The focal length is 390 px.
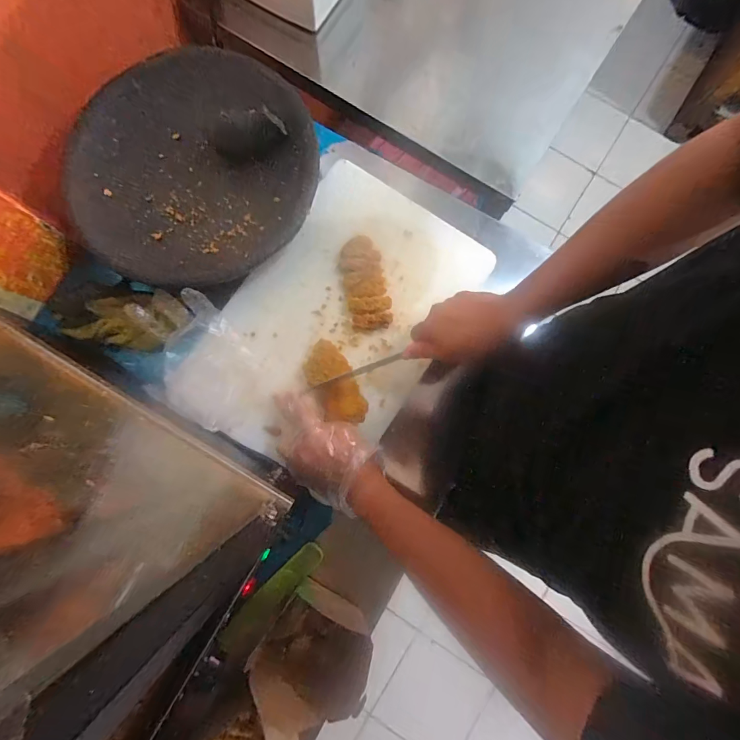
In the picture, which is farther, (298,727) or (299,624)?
(299,624)

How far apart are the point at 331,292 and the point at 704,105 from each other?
1.65 meters

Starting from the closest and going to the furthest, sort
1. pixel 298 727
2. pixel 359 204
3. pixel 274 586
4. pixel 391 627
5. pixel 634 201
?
pixel 634 201 → pixel 298 727 → pixel 274 586 → pixel 359 204 → pixel 391 627

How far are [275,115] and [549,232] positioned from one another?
4.053 feet

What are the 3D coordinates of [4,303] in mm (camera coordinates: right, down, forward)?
(-494, -90, 530)

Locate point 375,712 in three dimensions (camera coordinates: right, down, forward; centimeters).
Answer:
(1.9, 108.1, 124.3)

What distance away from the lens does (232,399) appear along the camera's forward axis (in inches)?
21.50

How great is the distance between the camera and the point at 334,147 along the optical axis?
62.2cm

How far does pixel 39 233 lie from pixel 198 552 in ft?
1.60

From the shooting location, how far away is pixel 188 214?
561mm

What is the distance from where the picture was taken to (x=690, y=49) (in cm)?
161.5

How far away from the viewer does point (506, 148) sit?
1.50 metres

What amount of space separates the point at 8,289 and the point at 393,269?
20.88 inches

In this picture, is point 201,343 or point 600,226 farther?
point 201,343

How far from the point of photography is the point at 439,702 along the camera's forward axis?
1331 mm

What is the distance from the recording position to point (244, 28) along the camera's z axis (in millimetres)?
678

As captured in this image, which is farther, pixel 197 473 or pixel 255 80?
pixel 255 80

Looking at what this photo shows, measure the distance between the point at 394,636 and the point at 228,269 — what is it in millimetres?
1468

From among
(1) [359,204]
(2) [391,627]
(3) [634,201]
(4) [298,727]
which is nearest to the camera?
(3) [634,201]

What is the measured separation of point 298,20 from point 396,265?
451 millimetres

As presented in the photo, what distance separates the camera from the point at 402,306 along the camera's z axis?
1.917ft

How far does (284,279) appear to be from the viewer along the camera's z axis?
0.59 m

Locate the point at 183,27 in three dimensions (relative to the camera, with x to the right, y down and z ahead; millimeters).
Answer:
(-314, -577, 658)
